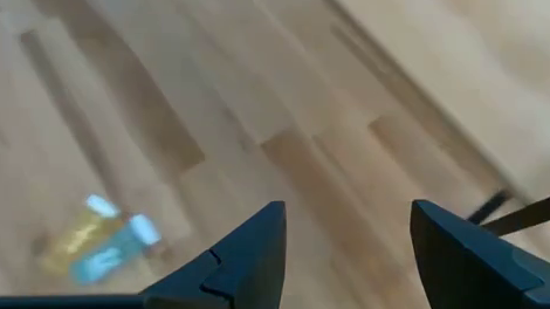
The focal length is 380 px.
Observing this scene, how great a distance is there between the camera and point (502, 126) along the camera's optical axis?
191mm

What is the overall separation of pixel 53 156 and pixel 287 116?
216mm

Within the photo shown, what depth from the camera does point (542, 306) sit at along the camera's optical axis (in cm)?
5.0

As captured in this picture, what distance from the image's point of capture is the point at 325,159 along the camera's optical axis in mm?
348

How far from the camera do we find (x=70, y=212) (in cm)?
34.7

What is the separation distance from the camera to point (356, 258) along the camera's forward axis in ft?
1.037

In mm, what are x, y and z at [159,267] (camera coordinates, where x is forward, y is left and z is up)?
(326, 94, -93)

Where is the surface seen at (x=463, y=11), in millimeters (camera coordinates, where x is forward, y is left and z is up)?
(218, -116, 88)

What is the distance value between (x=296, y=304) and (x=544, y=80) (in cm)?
23.9

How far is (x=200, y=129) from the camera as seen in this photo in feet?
1.204

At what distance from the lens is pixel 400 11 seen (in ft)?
0.726

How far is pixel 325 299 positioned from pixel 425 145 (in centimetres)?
16.6

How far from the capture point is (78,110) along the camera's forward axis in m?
0.382

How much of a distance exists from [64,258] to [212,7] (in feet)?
0.914

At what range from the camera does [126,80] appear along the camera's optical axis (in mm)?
391

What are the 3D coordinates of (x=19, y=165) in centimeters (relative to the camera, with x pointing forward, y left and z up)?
(36.6, 22.7, -1.0)

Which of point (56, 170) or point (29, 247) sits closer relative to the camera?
point (29, 247)

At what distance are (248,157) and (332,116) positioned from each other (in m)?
0.089

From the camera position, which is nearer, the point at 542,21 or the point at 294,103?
the point at 542,21

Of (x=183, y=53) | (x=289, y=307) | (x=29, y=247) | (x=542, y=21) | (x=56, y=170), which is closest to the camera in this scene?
(x=542, y=21)

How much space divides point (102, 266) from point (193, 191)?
0.092m

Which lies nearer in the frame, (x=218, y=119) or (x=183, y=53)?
(x=218, y=119)

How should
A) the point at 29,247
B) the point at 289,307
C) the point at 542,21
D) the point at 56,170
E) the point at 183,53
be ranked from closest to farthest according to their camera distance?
the point at 542,21
the point at 289,307
the point at 29,247
the point at 56,170
the point at 183,53
